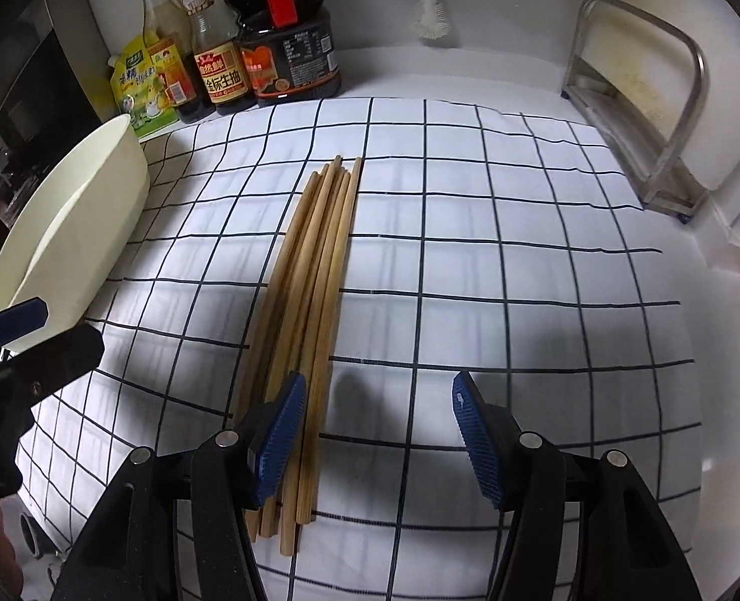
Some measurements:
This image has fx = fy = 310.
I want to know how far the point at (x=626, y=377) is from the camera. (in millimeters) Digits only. 120
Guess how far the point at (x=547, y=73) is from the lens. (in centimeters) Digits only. 26.4
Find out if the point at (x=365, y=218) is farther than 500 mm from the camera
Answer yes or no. no
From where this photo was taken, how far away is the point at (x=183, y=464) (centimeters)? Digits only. 6.6
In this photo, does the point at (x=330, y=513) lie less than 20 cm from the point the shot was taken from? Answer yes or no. yes
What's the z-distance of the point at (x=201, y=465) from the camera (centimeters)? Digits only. 6.2
